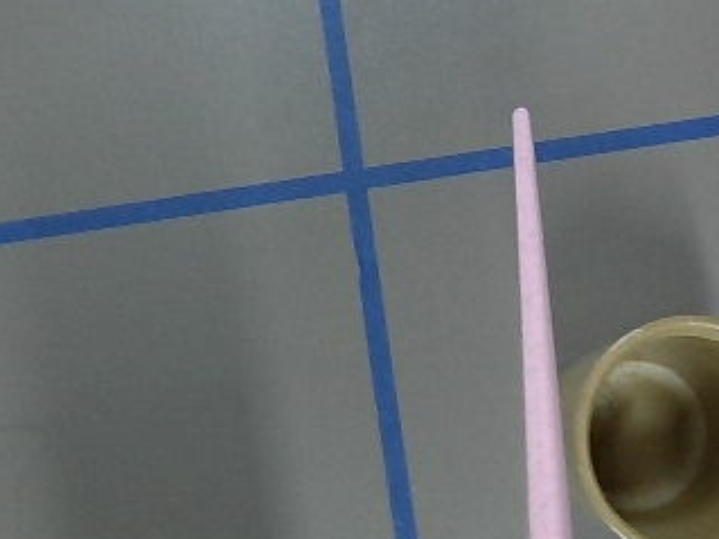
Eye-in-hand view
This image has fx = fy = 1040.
> What's the z-distance of the spot at pixel 233,465 from the camera? Answer in cm.
around 47.7 cm
> What distance is the spot at pixel 307,409 from the camera at? Answer in cm.
around 47.7 cm
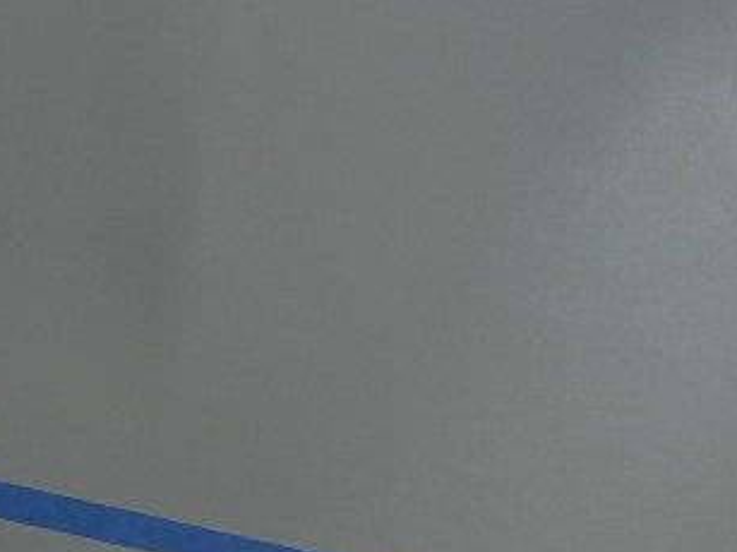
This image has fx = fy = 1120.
> What's the z-distance of the spot at pixel 690,140 from the camera? Answer in cm.
around 36.0 cm
> What distance is the spot at pixel 361,337 from the camera at? Answer in cm.
around 32.9 cm
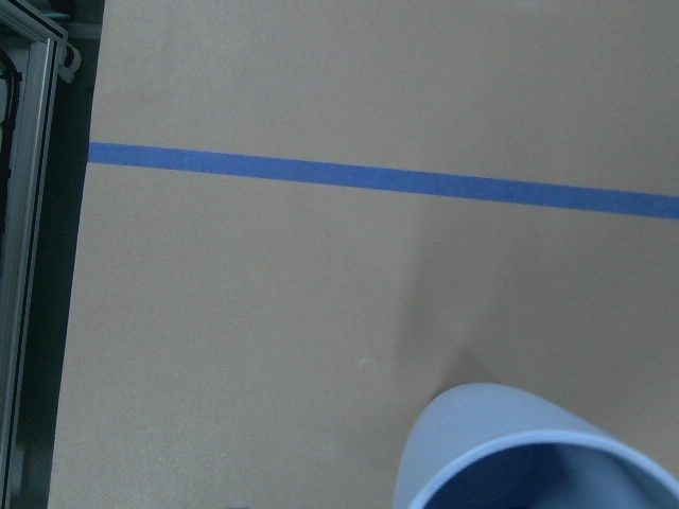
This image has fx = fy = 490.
> What's the z-distance of the spot at pixel 579,424 from the camera? Answer in cm.
around 13.7 cm
> What distance is the spot at pixel 335,39 from the camera at? Answer in cm.
around 22.6 cm
